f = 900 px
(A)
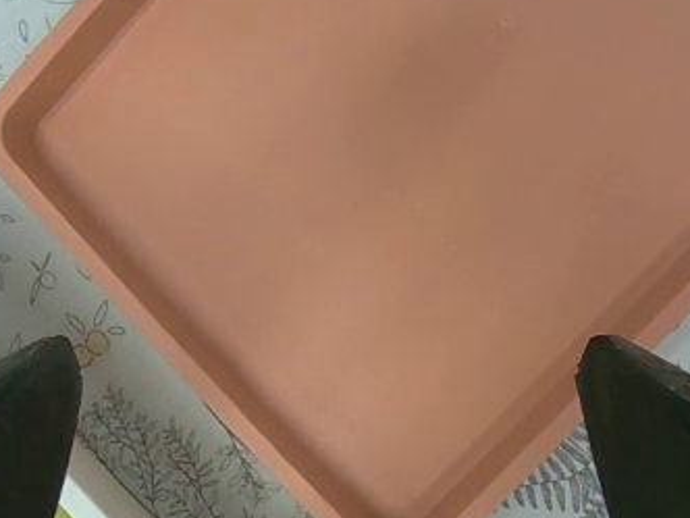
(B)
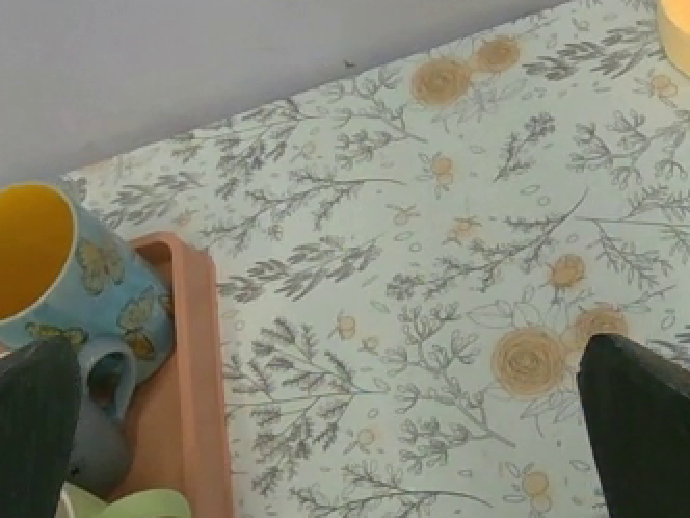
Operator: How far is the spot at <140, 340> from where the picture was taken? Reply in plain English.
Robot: The z-distance from the camera to the spot at <140, 340> is 19.8 in.
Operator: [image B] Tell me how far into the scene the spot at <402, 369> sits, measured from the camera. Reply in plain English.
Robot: By my estimate, the spot at <402, 369> is 19.8 in from the camera.
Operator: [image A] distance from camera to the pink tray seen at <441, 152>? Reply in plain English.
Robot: From where the picture was taken, the pink tray seen at <441, 152> is about 13.0 in away.
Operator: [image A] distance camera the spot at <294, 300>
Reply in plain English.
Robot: The spot at <294, 300> appears at a camera distance of 13.1 in.
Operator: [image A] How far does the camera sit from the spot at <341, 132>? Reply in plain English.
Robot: The scene depth at the spot at <341, 132> is 13.1 in.
